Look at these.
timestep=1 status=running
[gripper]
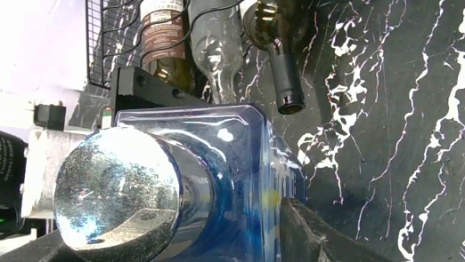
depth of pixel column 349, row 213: 39.5 cm
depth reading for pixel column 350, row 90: 42.4 cm
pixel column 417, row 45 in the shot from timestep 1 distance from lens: 38.7 cm
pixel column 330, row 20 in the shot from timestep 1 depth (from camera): 45.9 cm
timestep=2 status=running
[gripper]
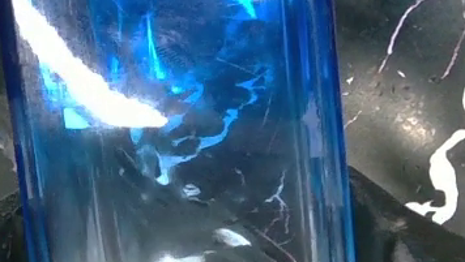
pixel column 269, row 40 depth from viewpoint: 9.7 cm
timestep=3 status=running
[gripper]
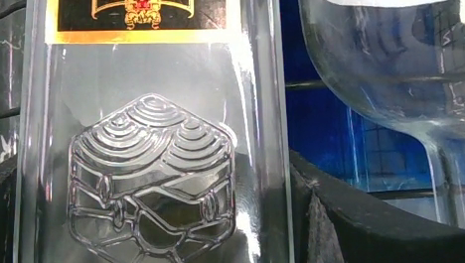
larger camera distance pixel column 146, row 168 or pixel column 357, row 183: pixel column 357, row 183
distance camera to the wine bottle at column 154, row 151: 9.5 cm
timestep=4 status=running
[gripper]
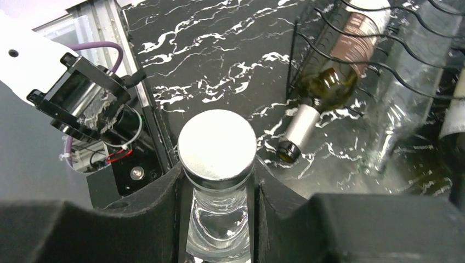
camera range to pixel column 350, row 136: 33.1 cm
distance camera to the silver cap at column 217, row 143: 9.9 cm
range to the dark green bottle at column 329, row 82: 29.0 cm
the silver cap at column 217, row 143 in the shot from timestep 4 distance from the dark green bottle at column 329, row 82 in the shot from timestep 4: 23.8 cm
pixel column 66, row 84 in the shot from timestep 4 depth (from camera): 23.1 cm
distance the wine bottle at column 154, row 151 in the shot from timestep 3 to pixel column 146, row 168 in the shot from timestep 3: 0.4 cm
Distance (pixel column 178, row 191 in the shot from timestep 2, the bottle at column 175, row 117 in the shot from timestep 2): 1.3 cm
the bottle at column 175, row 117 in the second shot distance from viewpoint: 9.9 cm
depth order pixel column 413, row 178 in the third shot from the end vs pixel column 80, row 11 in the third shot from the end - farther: pixel column 413, row 178 in the third shot from the end
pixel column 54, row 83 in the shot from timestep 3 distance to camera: 9.5 cm
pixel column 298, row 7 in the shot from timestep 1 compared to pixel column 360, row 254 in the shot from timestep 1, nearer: pixel column 360, row 254 in the shot from timestep 1
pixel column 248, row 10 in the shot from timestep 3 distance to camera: 10.2 cm
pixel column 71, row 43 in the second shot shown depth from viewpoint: 9.7 cm
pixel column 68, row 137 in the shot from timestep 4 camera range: 38.1 cm
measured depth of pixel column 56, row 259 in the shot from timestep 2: 10.2 cm
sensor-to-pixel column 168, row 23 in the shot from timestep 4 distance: 44.7 cm
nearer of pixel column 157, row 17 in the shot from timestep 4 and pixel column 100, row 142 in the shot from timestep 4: pixel column 100, row 142 in the shot from timestep 4
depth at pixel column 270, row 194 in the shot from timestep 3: 10.1 cm
